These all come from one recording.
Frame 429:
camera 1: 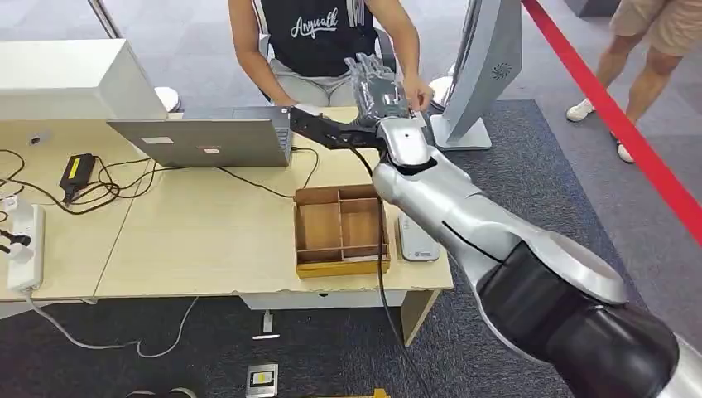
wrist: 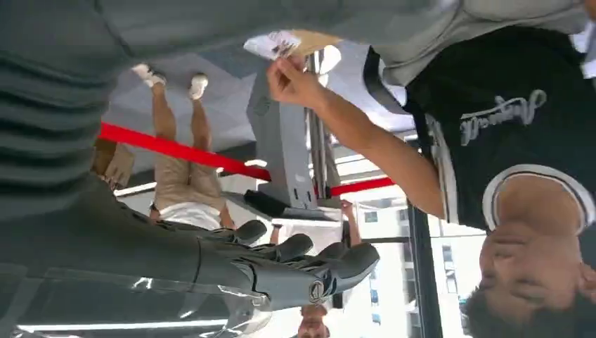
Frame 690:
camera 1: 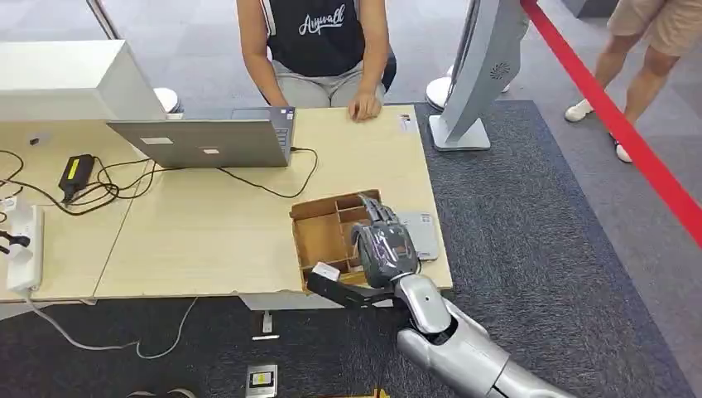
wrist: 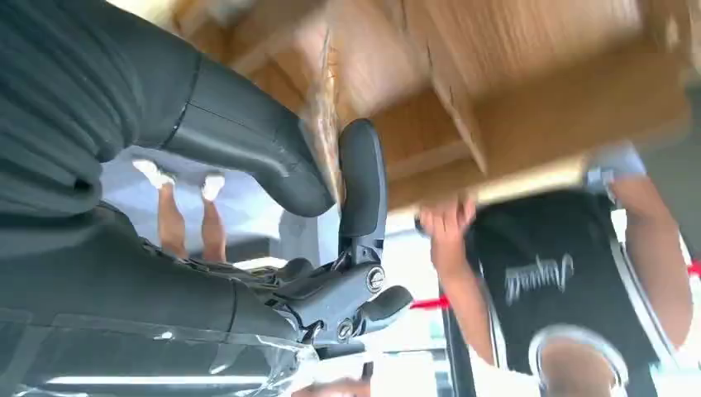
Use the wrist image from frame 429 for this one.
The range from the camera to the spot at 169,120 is 6 feet.
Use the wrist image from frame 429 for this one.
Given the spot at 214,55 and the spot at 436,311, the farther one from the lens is the spot at 436,311.
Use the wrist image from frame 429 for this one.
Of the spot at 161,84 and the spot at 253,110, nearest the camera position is the spot at 253,110.
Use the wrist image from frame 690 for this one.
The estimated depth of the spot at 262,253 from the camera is 10 feet.
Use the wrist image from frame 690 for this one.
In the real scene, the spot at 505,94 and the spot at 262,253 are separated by 10 feet, point to point.
